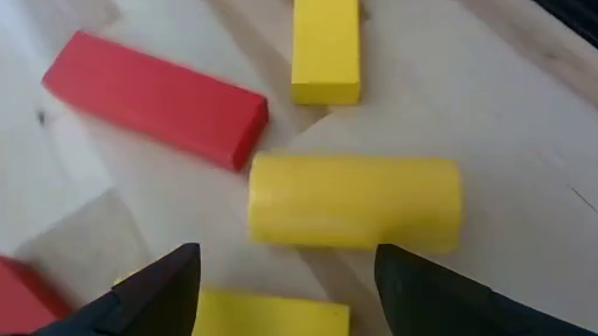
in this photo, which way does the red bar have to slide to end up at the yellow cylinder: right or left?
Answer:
right
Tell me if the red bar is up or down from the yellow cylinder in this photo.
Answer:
up
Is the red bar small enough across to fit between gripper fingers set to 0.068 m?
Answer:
yes
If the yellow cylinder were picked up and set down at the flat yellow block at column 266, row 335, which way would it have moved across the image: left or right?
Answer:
left
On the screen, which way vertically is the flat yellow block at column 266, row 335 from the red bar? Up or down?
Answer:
down
